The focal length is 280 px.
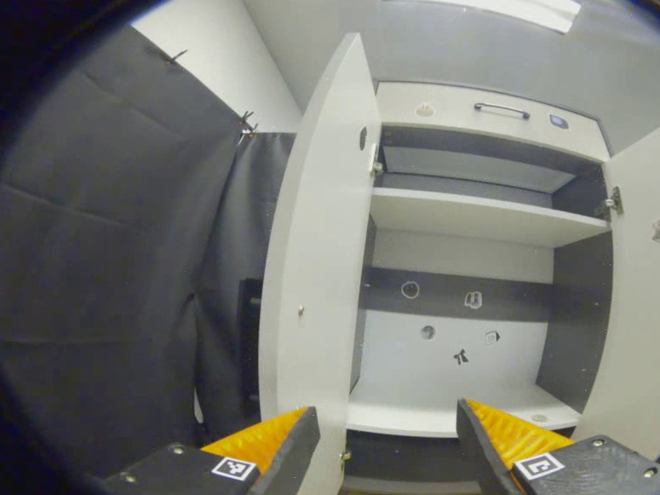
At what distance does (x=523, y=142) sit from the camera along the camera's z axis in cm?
40.3

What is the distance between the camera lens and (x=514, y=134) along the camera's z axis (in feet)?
1.316

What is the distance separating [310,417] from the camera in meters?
0.125

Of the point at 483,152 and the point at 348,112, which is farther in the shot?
the point at 483,152

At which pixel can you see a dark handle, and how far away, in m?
[502, 111], 0.416 m

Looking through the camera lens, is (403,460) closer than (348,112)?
No

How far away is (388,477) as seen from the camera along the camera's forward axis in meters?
0.383

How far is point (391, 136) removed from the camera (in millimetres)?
526

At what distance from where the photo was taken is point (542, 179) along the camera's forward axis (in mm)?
521

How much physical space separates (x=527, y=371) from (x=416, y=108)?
2.636ft

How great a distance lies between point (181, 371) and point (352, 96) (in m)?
1.080

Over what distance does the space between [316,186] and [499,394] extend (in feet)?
2.278

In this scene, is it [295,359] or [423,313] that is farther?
[423,313]

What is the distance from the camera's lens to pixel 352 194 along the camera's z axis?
32.8 centimetres

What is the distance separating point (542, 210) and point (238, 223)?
1033 mm

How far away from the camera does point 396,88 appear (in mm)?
491

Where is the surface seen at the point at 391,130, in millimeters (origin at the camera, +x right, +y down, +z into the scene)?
(113, -272, 499)

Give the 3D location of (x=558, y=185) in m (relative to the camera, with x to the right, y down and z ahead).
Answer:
(0.585, -0.210, 0.518)
